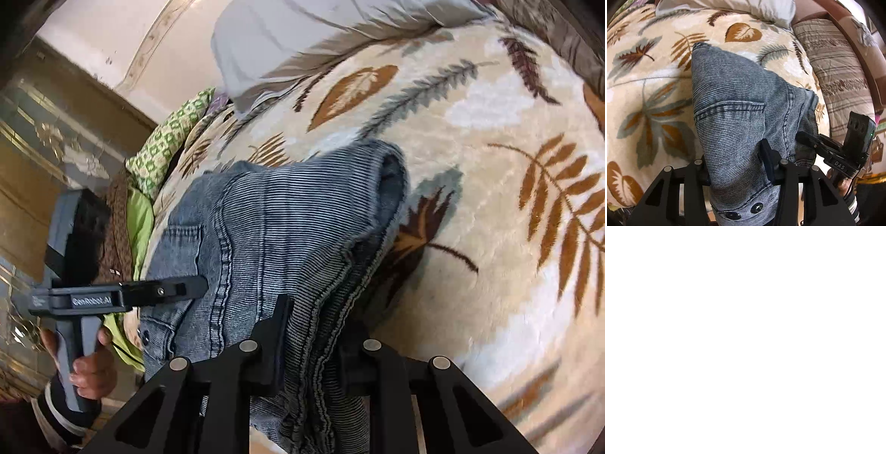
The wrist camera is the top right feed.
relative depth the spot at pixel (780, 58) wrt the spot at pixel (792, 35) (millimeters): -118
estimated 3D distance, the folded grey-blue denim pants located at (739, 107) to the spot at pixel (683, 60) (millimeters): 170
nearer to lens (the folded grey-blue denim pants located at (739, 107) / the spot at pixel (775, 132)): folded grey-blue denim pants located at (739, 107)
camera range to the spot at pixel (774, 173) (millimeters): 69
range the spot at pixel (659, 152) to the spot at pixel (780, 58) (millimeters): 390
